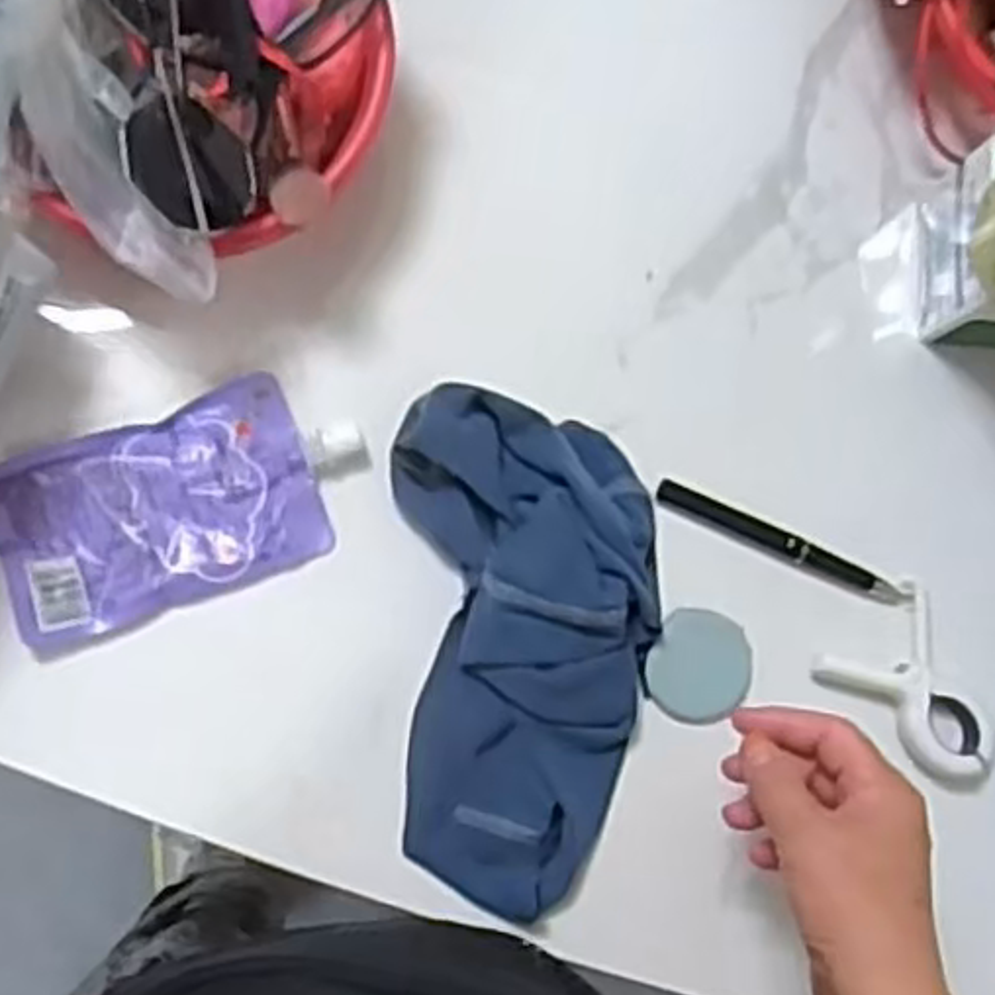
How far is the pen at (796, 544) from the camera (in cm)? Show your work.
Edges: (657, 486), (910, 602)
Real span across the view: about 13.4 cm
Span in pixels = sqrt((910 - 657)^2 + (602 - 486)^2) = 278 px
Focal length: about 1270 px
Distance = focal length * real span / span in pixels = 1270 * 13.4 / 278 = 61.2 cm
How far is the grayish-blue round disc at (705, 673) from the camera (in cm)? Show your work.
Edges: (698, 608), (698, 726)
Real span across the view: about 5.6 cm
Span in pixels = 726 - 608 = 118 px
Distance = focal length * real span / span in pixels = 1270 * 5.6 / 118 = 60.3 cm
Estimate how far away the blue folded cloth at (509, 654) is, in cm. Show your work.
Edges: (516, 399), (536, 926)
Real span across the view: about 24.0 cm
Span in pixels = sqrt((536 - 516)^2 + (926 - 399)^2) = 527 px
Distance = focal length * real span / span in pixels = 1270 * 24.0 / 527 = 57.8 cm
